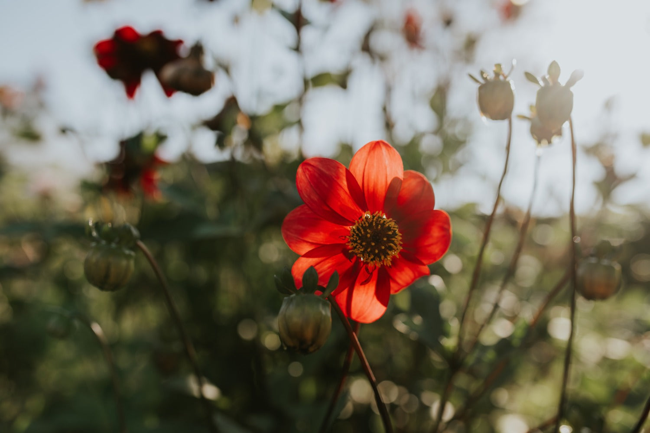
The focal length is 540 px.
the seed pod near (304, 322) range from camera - 18.6 cm
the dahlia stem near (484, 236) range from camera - 24.5 cm
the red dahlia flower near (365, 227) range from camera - 23.3 cm
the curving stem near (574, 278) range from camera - 22.6 cm
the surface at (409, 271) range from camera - 22.1 cm
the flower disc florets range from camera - 23.0 cm
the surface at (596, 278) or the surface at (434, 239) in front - the surface at (434, 239)
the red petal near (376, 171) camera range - 22.2 cm
